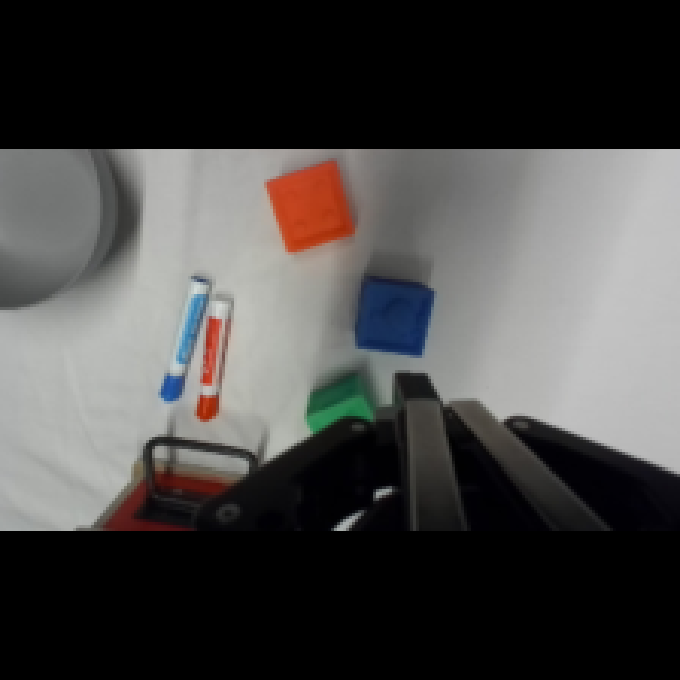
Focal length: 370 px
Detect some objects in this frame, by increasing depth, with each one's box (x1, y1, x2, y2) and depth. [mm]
1. orange block: [267, 161, 355, 252], 271 mm
2. blue block: [355, 276, 434, 358], 283 mm
3. green block: [307, 376, 373, 434], 309 mm
4. gray bowl: [0, 149, 118, 310], 320 mm
5. red marker: [197, 301, 234, 422], 328 mm
6. blue marker: [161, 276, 212, 404], 332 mm

